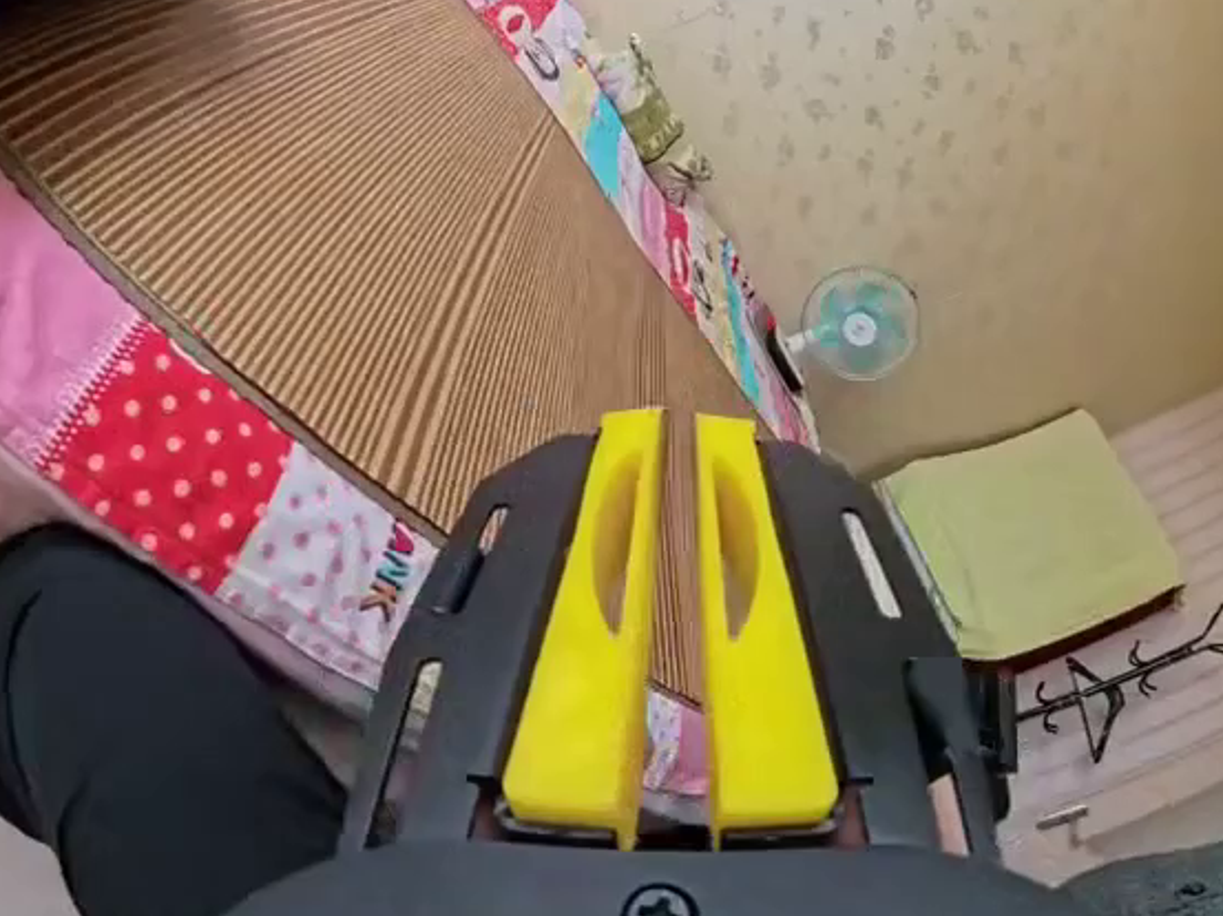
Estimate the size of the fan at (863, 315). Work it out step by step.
Real size ≈ 39.3 cm
Endpoints: (836, 374), (885, 270)
Apparent size = sqrt((885 - 836)^2 + (374 - 270)^2) = 115 px
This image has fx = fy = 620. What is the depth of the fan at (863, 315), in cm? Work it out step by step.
Depth = focal length * real size / apparent size = 620 * 39.3 / 115 = 211.9 cm
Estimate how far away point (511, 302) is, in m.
0.720
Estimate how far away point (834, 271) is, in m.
2.252
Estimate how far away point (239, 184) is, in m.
0.396
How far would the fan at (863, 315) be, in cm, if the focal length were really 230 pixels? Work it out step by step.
Depth = focal length * real size / apparent size = 230 * 39.3 / 115 = 78.6 cm
